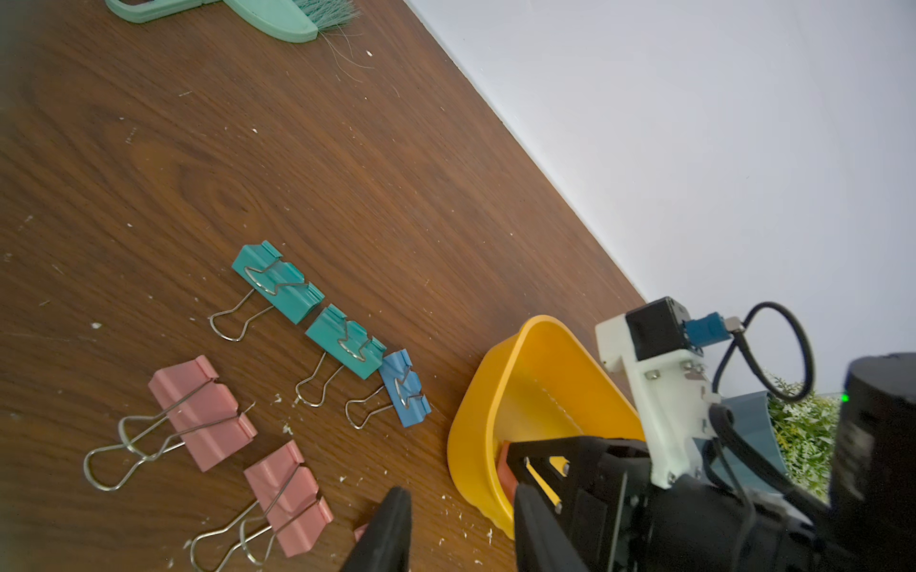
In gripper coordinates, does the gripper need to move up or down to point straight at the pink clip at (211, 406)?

down

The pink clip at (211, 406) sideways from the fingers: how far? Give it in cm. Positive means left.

+13.2

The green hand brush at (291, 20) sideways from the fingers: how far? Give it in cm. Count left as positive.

+14.9

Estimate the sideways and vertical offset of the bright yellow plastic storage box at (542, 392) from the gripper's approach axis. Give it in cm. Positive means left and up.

[-9.1, -14.4]

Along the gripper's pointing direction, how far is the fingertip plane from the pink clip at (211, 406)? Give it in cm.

6.9

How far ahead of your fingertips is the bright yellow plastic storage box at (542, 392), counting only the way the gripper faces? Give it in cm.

21.3

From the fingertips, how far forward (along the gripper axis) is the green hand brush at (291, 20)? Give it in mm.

302

